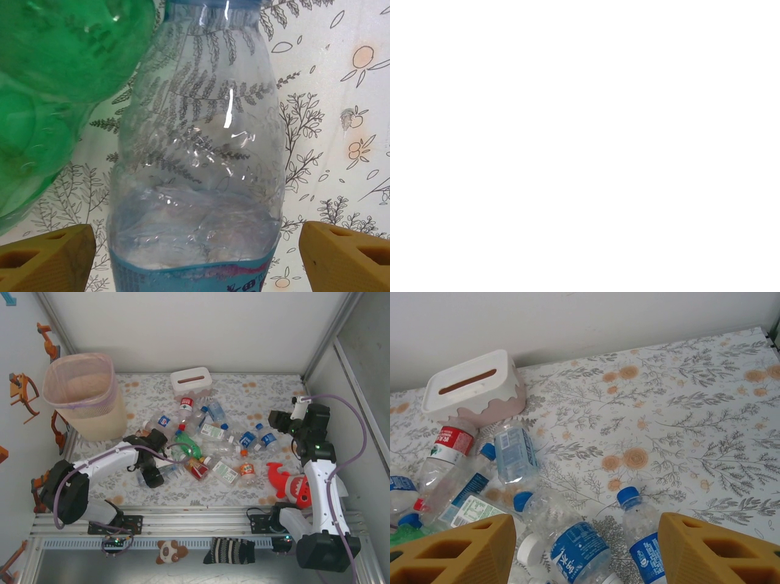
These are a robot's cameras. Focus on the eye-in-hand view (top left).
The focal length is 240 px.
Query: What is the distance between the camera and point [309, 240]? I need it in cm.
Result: 8.7 centimetres
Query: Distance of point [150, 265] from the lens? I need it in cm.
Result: 8.2 centimetres
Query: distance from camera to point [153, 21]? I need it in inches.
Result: 3.7 inches
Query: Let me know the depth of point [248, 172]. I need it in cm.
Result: 12.2 centimetres
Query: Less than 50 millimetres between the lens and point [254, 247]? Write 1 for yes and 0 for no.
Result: 0
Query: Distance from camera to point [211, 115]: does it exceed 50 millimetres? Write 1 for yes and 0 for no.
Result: 1
